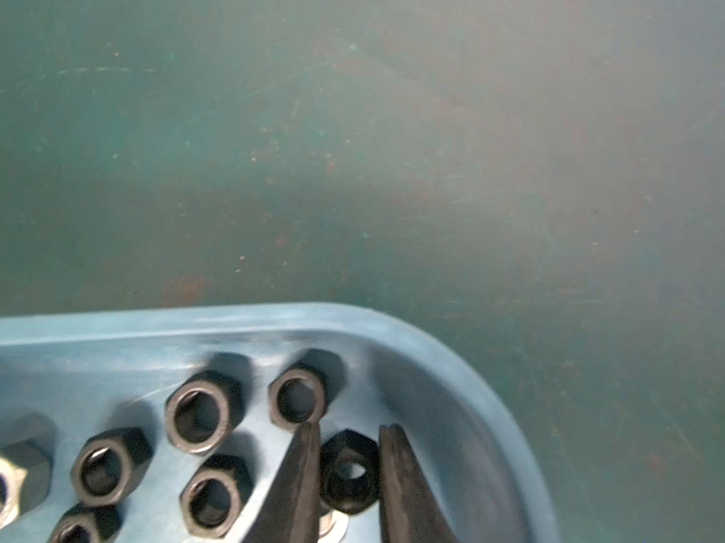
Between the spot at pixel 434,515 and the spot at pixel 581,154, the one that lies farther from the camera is the spot at pixel 581,154.
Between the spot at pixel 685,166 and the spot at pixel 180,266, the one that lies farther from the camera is the spot at pixel 685,166.
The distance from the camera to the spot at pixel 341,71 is 156 millimeters.
